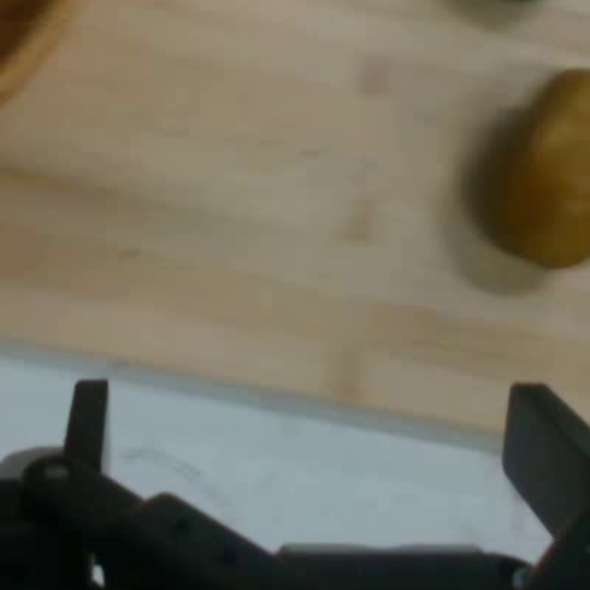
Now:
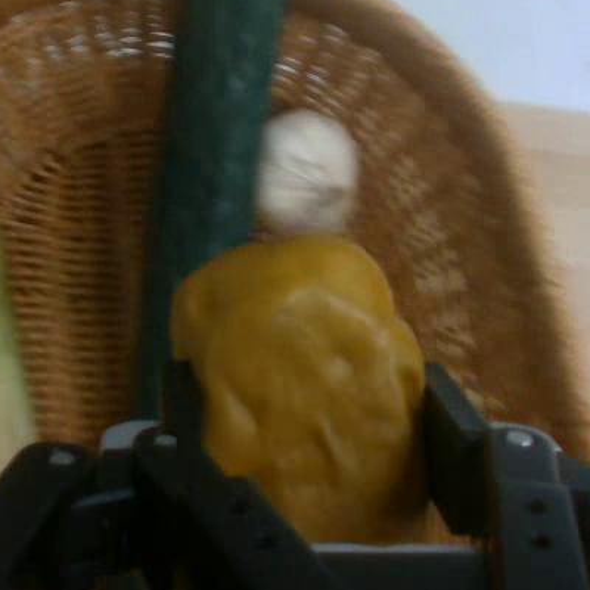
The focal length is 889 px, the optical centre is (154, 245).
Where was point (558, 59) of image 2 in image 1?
out of view
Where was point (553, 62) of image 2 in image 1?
out of view
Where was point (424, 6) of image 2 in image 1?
out of view
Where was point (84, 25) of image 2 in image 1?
out of view
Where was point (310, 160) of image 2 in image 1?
out of view
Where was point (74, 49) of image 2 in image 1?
out of view
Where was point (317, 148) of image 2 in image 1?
out of view
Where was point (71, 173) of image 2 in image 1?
out of view
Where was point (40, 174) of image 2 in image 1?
out of view
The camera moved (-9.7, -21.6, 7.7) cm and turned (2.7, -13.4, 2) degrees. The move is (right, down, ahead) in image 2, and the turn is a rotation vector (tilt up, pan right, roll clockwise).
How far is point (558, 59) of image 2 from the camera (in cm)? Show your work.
In image 1: out of view, so can't triangulate
Depth ≈ 40.4 cm
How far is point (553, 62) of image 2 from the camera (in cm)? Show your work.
In image 1: out of view, so can't triangulate
Depth ≈ 40.3 cm
